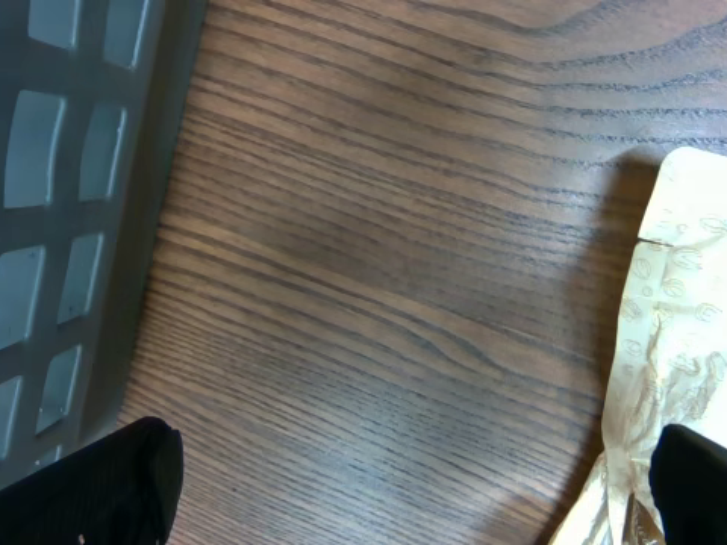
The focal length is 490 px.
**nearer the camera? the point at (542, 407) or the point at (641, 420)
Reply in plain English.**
The point at (641, 420), I think.

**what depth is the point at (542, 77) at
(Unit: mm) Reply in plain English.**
Its depth is about 154 mm.

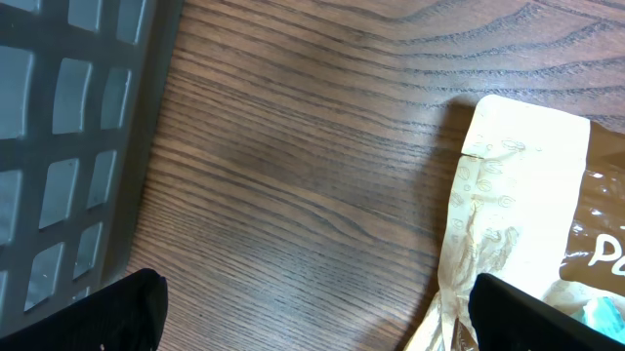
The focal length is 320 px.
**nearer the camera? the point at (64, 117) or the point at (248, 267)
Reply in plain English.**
The point at (64, 117), I think.

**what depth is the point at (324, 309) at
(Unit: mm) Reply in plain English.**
Its depth is about 189 mm.

